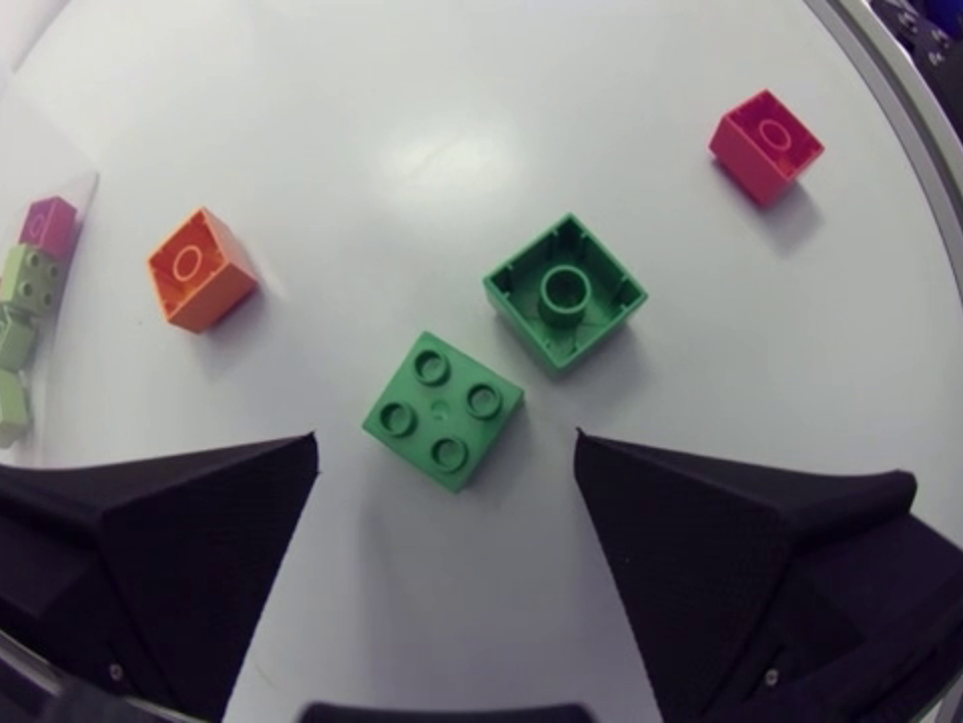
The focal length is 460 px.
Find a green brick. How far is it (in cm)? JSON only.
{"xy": [448, 402], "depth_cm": 11.5}
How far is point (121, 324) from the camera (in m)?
0.167
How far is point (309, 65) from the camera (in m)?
0.188
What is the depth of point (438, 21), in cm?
18.1
